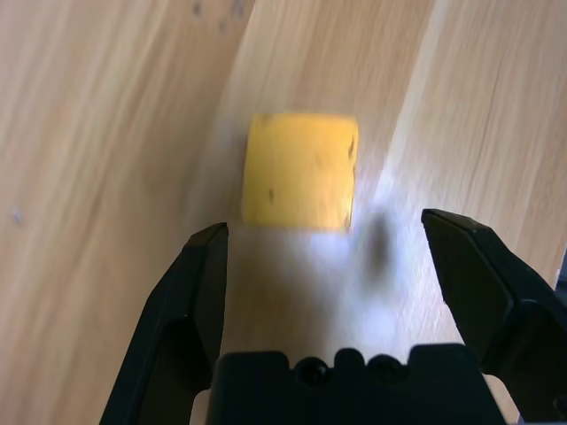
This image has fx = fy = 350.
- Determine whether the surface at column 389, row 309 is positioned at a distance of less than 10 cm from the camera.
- nope
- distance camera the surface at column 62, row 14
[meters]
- 0.163 m
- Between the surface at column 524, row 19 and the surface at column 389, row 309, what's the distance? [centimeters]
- 15.2 cm
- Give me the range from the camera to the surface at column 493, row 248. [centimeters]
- 8.9 cm
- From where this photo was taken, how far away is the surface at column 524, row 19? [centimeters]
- 16.5 cm
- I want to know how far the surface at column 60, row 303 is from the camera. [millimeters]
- 161 mm
